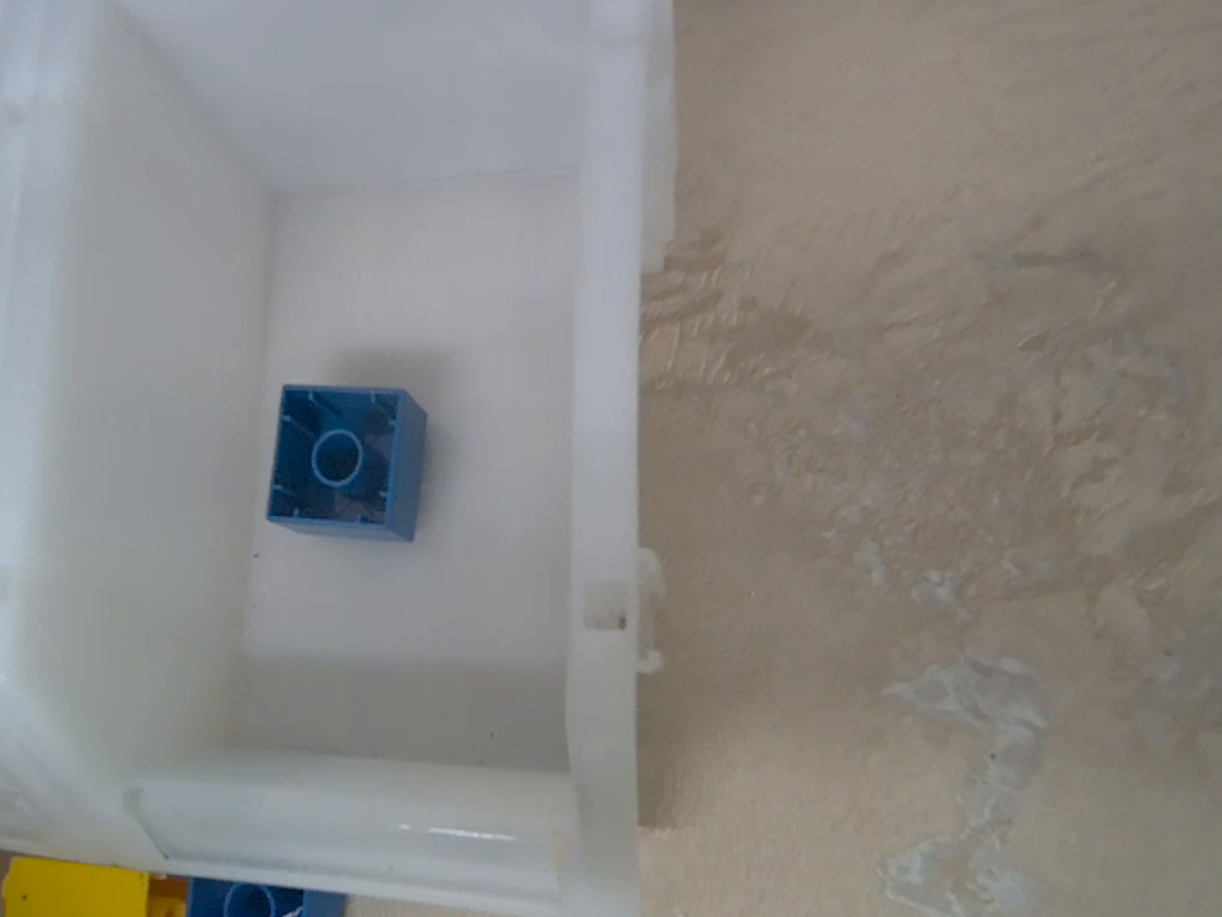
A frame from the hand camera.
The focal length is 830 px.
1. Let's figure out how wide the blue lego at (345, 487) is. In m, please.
The true width of the blue lego at (345, 487) is 0.036 m.
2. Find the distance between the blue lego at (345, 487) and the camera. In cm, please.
The z-distance from the camera to the blue lego at (345, 487) is 20.1 cm.
